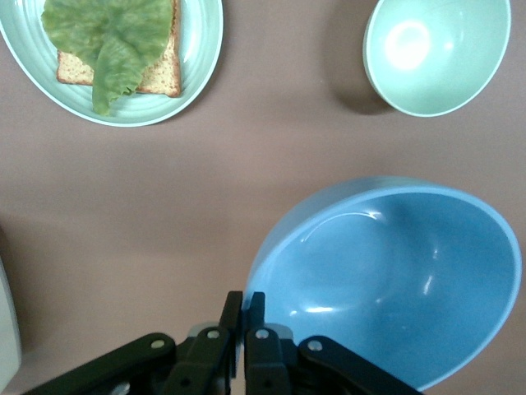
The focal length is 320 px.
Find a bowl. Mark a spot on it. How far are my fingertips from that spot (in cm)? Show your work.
Where the fingertips would meet: pixel (245, 321), depth ≈ 16.4 cm
Bowl: pixel (399, 267), depth ≈ 19.2 cm
Ahead = object depth - fingertip depth = 19.2 - 16.4 = 2.8 cm
Right of the fingertips ≈ 9.1 cm
Down from the fingertips ≈ -2.2 cm
Distance = √(ahead² + right² + down²) = √(2.8² + 9.1² + (-2.2)²) = 9.8 cm
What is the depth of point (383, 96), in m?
0.301
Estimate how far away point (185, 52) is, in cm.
31.9
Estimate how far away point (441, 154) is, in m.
0.387
